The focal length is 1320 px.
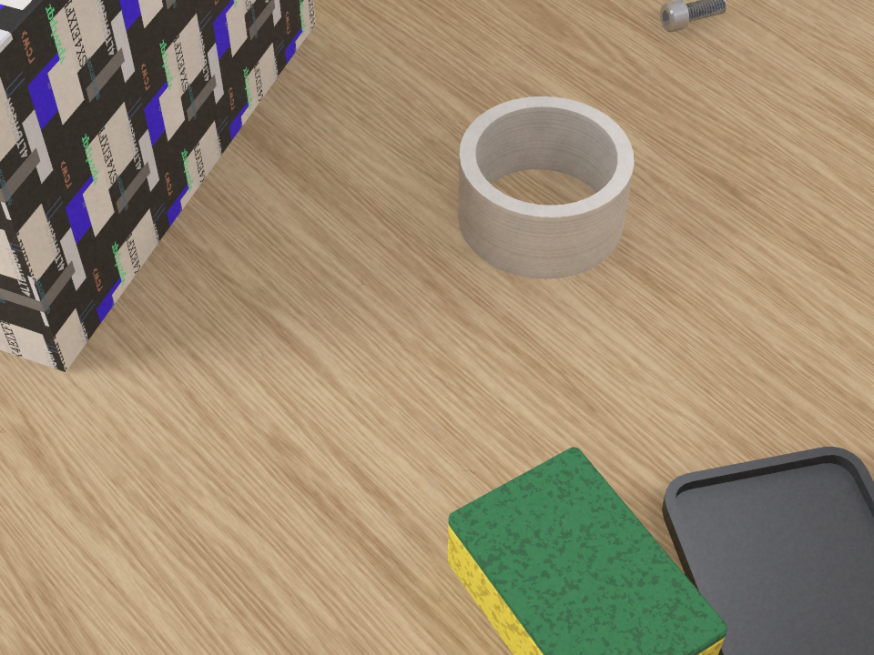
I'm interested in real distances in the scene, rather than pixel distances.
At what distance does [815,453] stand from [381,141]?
1.024ft

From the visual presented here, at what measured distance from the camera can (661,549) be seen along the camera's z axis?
56.2 cm

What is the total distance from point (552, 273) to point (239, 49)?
22.2cm

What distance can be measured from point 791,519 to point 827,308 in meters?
0.14

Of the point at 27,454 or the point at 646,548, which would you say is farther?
the point at 27,454

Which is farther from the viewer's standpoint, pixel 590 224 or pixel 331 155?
pixel 331 155

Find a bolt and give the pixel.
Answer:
(688, 13)

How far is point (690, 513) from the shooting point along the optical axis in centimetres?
61.7

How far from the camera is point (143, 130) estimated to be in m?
0.67

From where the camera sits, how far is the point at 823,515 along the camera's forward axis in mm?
617

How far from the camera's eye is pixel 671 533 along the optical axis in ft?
2.00

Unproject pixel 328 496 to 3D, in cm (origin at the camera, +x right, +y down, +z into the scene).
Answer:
(-5.2, 8.0, 62.6)

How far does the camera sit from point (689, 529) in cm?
61.2

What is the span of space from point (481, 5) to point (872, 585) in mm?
454

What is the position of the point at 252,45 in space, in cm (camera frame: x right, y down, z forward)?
(-10.7, -16.4, 76.8)

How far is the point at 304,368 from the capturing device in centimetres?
67.4

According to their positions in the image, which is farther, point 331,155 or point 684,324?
point 331,155

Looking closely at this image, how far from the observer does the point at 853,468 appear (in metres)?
0.63
